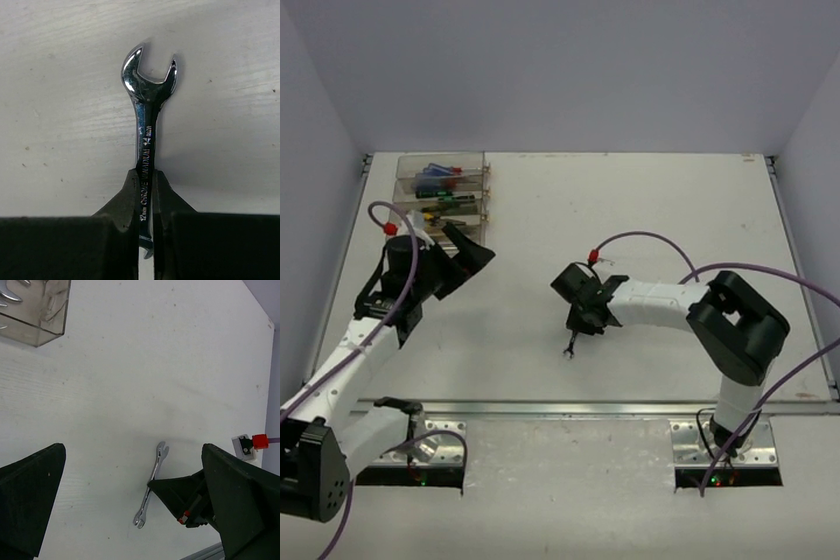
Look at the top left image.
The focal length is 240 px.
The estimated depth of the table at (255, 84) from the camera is 11.4 cm.
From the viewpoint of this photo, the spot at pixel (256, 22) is 10.3 cm away.
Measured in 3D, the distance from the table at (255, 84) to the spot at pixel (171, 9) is 5.3 cm.
